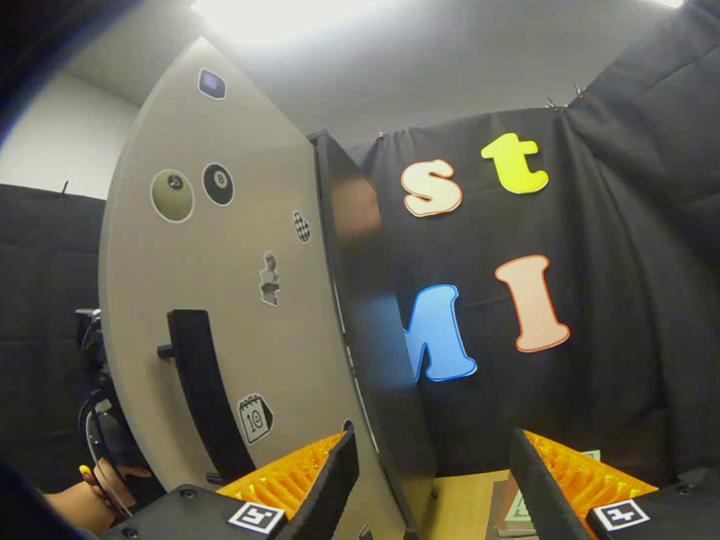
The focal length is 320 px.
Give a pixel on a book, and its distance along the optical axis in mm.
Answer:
[512, 512], 346 mm

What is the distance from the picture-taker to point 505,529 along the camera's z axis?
1.116 ft

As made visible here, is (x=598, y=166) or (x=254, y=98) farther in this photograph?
(x=598, y=166)

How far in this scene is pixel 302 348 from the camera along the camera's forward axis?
0.348m

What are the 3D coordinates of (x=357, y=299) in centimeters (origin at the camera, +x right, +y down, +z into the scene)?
(-0.5, 5.2, 49.4)

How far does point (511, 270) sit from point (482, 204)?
9.34 inches

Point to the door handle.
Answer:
(203, 390)

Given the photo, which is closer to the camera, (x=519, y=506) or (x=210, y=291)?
(x=210, y=291)

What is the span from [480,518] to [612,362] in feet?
1.871

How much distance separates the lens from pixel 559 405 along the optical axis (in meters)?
0.636

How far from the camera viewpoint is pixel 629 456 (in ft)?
1.593

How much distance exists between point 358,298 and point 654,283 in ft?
2.433

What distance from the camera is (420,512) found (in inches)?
16.31

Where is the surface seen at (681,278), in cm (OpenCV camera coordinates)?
(77.2, -0.6, 47.0)

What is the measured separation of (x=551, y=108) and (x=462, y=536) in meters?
1.448

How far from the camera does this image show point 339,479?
10.6 cm

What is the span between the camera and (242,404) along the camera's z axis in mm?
230

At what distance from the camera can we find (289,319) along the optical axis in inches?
13.54
